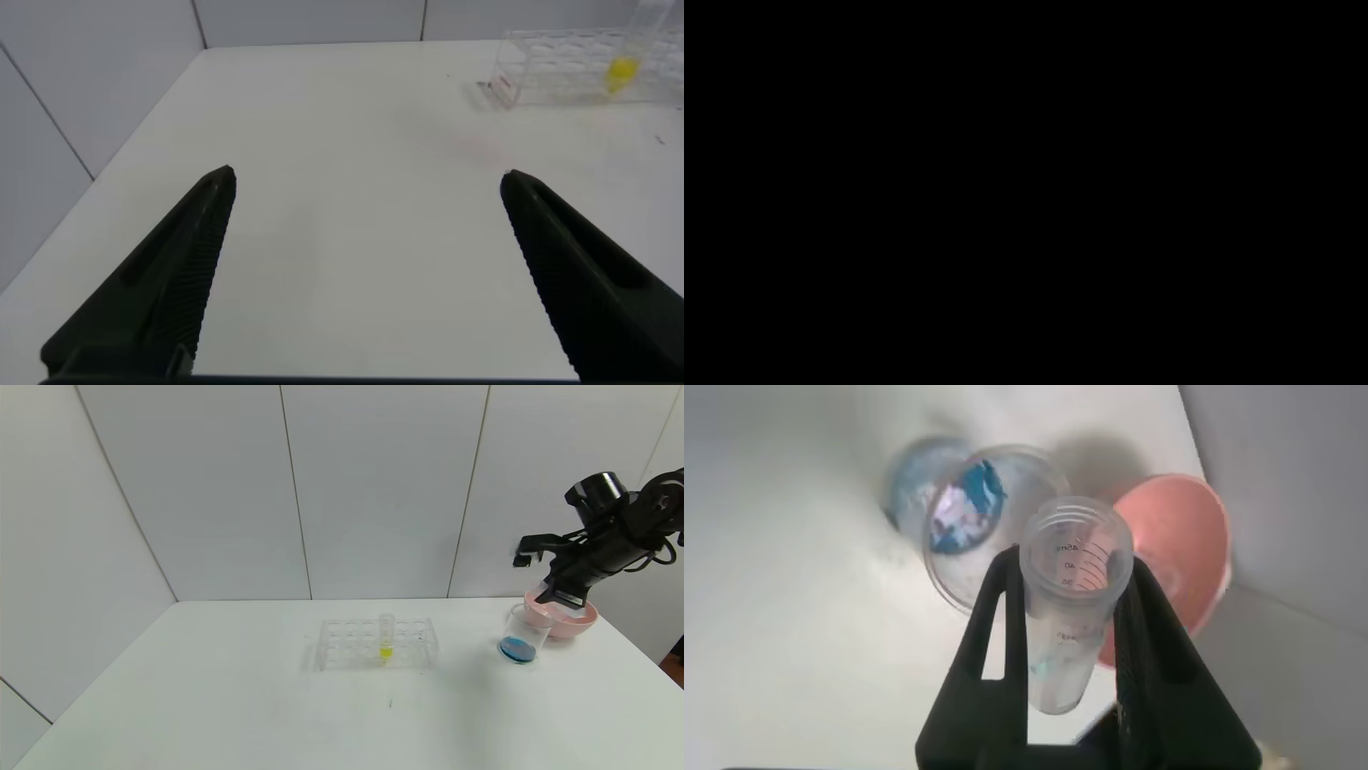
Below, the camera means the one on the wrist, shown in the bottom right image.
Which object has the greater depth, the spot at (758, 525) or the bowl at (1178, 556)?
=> bowl at (1178, 556)
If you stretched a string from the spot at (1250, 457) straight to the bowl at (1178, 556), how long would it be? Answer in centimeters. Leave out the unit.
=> 9.8
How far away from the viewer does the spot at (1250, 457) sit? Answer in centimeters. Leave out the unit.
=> 30.4
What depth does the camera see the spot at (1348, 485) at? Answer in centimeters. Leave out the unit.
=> 25.5
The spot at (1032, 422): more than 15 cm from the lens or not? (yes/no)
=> Yes.
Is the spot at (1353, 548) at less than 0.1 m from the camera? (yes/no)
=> No.
